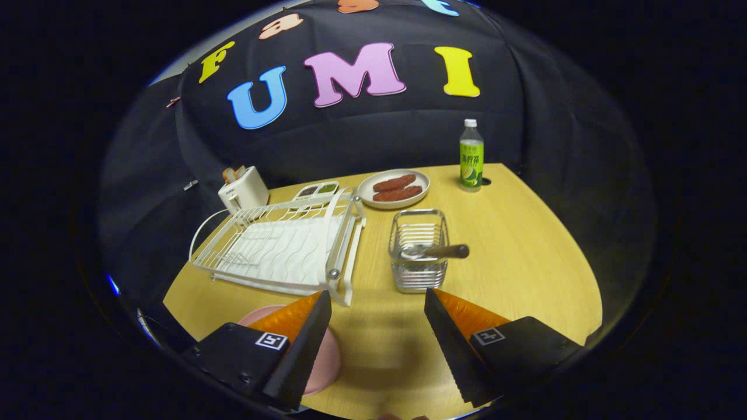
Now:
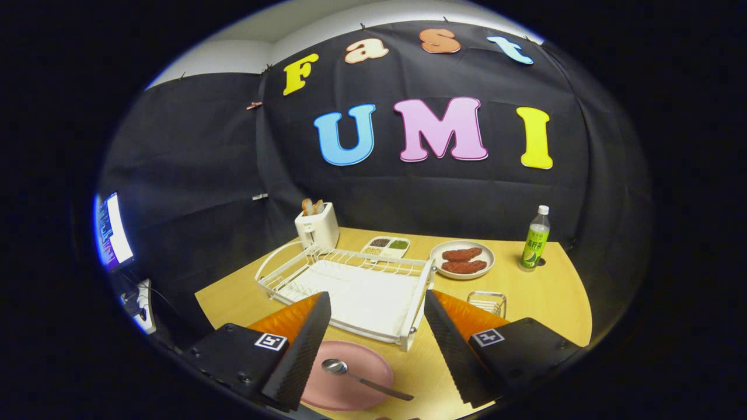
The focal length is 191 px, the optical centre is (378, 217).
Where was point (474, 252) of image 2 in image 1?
[406, 180]
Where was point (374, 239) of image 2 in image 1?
[302, 190]
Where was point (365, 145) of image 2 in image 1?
[278, 103]
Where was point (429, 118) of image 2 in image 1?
[340, 64]
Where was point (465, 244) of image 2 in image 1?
[397, 173]
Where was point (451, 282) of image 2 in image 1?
[385, 213]
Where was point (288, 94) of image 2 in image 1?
[203, 81]
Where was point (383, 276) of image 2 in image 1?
[312, 223]
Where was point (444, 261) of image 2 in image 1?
[375, 193]
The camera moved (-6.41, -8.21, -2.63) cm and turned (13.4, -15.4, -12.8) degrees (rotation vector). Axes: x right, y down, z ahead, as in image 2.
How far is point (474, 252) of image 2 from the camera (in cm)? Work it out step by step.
Match in image 1: (406, 180)
Lens distortion: too large to triangulate
Depth ≈ 52.5 cm
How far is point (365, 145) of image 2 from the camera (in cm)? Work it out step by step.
Match in image 1: (278, 103)
Lens distortion: too large to triangulate
Depth ≈ 75.6 cm
